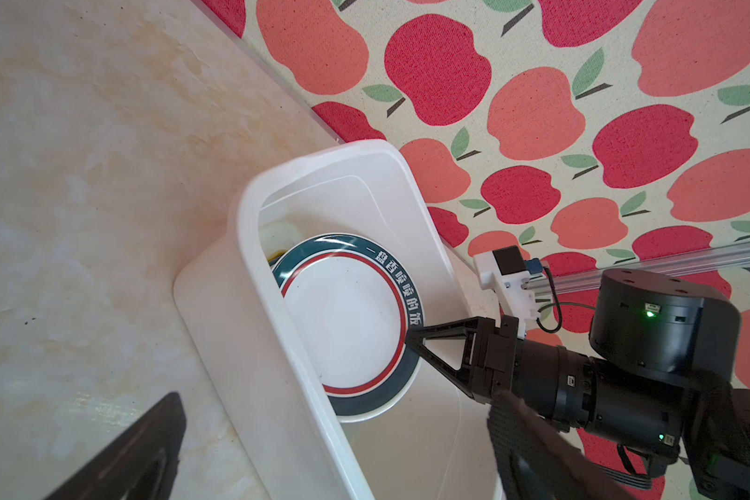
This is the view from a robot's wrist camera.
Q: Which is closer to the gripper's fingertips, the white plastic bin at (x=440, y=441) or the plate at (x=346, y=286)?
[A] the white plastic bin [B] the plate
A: [B]
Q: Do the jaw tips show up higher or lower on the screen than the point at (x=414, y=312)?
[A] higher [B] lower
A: [B]
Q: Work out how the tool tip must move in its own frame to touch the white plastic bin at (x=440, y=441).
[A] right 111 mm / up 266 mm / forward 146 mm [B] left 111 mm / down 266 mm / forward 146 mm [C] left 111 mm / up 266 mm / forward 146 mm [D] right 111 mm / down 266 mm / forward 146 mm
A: [D]
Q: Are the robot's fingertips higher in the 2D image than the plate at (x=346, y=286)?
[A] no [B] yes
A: [A]
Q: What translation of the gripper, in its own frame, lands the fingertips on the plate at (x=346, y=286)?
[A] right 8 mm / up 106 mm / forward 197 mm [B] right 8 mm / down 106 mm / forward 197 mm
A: [B]
